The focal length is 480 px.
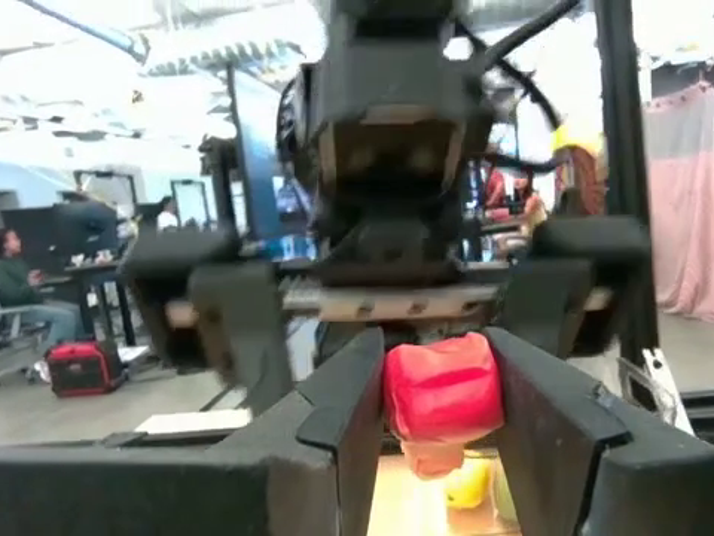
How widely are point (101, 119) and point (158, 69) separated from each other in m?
1.25

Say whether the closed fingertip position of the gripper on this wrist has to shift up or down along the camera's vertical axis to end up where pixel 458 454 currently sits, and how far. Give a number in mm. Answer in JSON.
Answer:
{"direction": "down", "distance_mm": 19}

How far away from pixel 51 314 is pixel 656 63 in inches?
237.55

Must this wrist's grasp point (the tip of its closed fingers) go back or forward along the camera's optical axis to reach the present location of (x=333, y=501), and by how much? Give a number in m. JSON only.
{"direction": "back", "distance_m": 0.047}

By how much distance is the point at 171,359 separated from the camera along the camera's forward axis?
19.5cm

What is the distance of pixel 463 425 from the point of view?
0.08 m

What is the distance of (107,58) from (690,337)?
5.42 m

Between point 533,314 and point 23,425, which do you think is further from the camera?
point 23,425

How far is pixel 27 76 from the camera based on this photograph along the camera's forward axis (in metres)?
4.64

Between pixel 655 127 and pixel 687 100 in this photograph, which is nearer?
pixel 687 100

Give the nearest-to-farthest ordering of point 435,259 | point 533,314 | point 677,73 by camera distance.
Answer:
point 533,314 < point 435,259 < point 677,73

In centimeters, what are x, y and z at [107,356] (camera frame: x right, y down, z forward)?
(-200.5, 71.6, 403.0)

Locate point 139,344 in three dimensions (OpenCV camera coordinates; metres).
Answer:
(-2.077, 0.735, 4.763)

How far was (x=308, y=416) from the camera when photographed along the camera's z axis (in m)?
0.07

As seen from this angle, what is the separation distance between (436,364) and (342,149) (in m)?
0.10

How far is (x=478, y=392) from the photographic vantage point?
8.5 cm

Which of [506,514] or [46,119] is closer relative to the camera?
[506,514]

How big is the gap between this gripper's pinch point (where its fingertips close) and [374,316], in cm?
7.8

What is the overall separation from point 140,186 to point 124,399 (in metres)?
2.47

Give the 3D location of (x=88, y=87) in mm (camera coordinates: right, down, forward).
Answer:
(-2606, -1762, 4889)

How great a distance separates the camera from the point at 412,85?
0.16 m

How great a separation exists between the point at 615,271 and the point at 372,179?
9.6cm

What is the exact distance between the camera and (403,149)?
16.6 cm

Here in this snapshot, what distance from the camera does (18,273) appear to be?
447.3cm

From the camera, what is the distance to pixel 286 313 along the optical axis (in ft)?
0.57

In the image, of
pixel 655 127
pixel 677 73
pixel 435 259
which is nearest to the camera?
pixel 435 259

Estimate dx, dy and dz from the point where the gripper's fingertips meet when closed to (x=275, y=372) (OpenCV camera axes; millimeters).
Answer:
(-44, 14, 49)
